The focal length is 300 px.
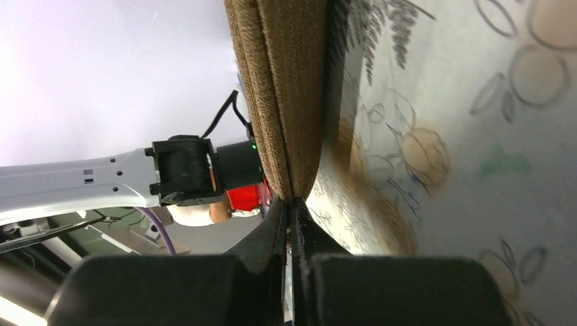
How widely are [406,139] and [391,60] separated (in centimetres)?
2.3

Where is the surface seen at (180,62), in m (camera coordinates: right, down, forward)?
(-0.223, -0.209, 0.589)

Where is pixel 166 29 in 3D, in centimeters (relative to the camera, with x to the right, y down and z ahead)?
(-23.1, -25.3, 53.9)

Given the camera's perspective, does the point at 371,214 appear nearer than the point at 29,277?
Yes

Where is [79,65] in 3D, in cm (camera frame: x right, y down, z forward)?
(-39.0, -18.6, 53.5)

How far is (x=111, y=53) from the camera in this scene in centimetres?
53.7

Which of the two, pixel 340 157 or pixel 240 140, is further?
pixel 240 140

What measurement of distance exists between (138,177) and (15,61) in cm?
39.4

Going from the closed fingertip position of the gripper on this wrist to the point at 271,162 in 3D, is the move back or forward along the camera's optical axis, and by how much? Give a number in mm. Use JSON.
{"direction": "back", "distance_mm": 29}

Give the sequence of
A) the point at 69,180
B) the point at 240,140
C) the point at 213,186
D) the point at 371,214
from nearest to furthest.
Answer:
the point at 371,214, the point at 69,180, the point at 213,186, the point at 240,140

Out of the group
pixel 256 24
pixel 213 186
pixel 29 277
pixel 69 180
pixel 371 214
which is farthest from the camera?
pixel 29 277

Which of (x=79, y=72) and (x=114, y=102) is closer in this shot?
(x=79, y=72)

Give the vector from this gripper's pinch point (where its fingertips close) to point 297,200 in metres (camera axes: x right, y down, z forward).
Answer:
(0.004, -0.003, -0.019)

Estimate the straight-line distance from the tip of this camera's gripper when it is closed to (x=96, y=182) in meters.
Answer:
0.268

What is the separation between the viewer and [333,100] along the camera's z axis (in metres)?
0.134

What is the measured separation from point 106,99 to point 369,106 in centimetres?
64.5

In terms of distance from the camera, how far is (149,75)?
0.586 metres

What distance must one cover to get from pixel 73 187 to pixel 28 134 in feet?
1.389

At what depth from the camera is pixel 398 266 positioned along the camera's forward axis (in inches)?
1.29

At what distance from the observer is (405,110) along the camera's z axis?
82 mm

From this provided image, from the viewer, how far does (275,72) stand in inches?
3.75

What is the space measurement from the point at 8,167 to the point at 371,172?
365 mm

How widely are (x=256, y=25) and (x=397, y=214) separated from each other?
0.247ft

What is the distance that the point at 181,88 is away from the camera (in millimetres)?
627

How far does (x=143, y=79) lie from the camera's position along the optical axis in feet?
1.929

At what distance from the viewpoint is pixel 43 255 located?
266.4 centimetres

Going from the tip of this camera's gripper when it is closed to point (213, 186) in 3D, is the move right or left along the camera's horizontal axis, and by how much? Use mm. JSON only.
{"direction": "left", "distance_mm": 98}
